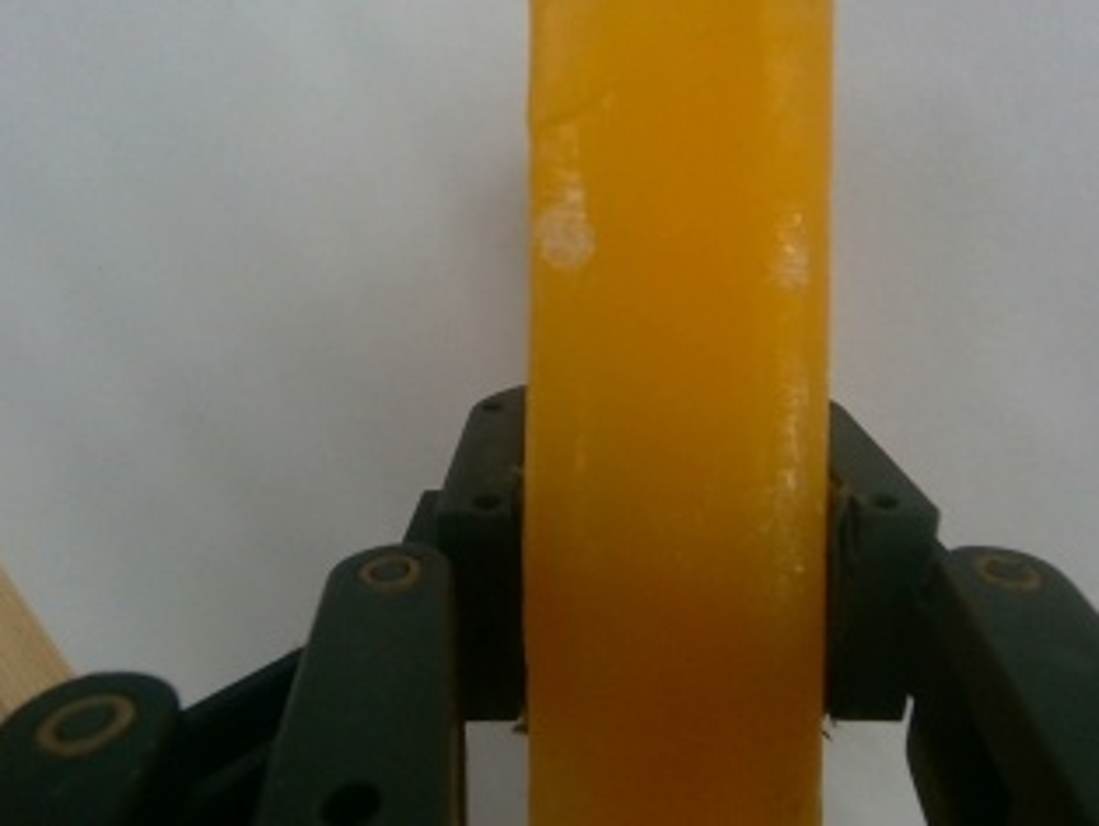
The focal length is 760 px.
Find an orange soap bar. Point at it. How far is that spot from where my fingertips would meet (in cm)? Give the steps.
Where the fingertips would meet: pixel (647, 449), depth ~ 11.2 cm
Orange soap bar: pixel (677, 397), depth ~ 5.6 cm
Forward = object depth - fingertip depth = 5.6 - 11.2 = -5.6 cm
Right of the fingertips ~ -0.2 cm
Down from the fingertips ~ -0.7 cm
Total distance = sqrt(forward**2 + right**2 + down**2) = sqrt((-5.6)**2 + (-0.2)**2 + (-0.7)**2) = 5.6 cm
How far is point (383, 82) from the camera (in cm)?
13.5
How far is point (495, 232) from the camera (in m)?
0.137
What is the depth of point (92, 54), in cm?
13.6
